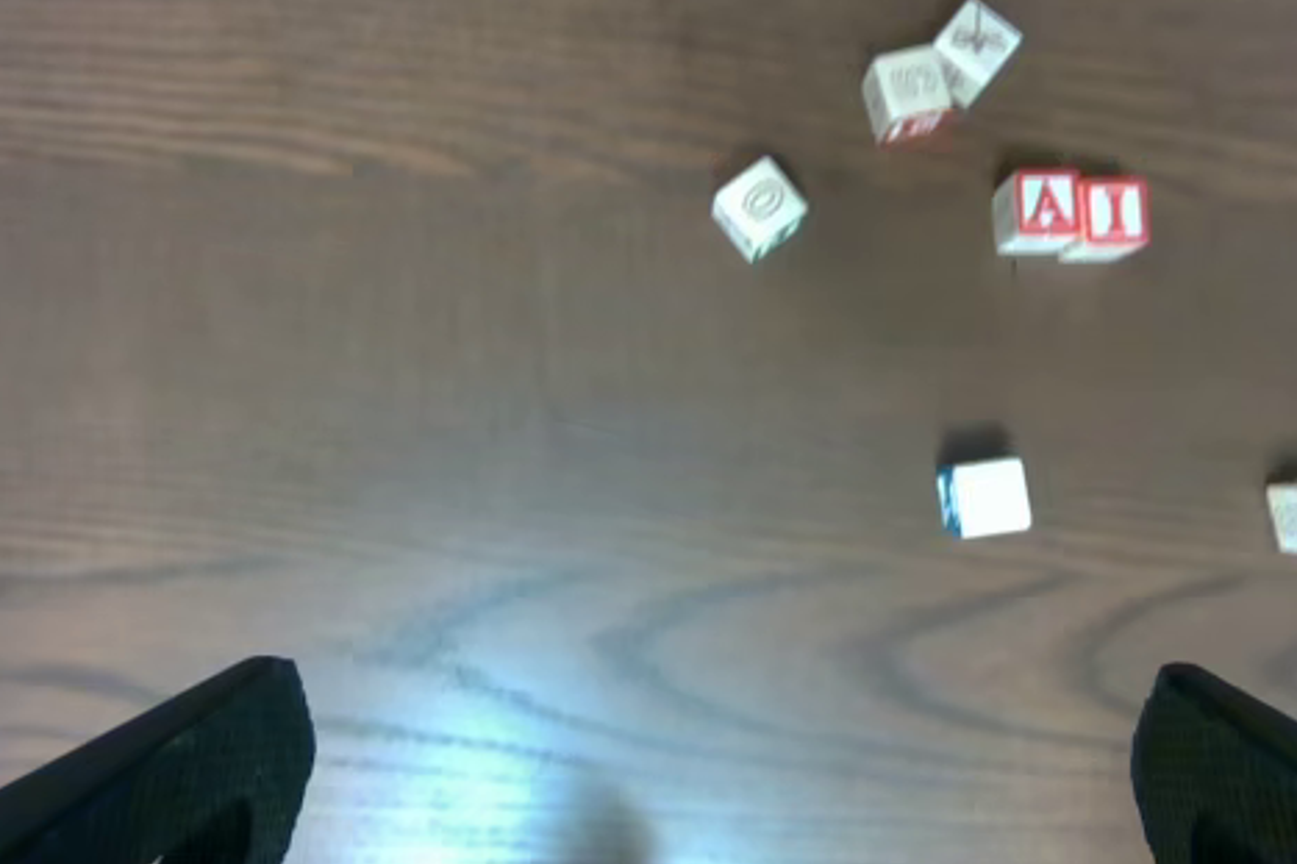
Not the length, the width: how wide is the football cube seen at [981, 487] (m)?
0.035
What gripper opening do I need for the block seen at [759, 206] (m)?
0.036
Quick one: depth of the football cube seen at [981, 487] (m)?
0.388
